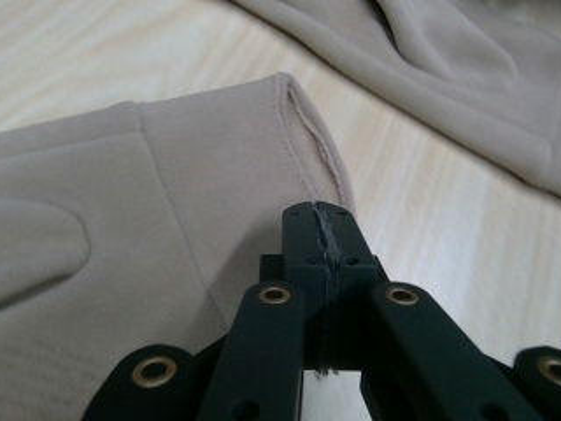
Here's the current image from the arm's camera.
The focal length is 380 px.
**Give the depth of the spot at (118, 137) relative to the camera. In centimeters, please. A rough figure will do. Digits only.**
10

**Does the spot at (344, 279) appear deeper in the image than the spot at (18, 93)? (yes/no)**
No.

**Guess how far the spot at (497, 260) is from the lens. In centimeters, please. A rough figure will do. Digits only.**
13

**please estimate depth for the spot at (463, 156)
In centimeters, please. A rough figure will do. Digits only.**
15

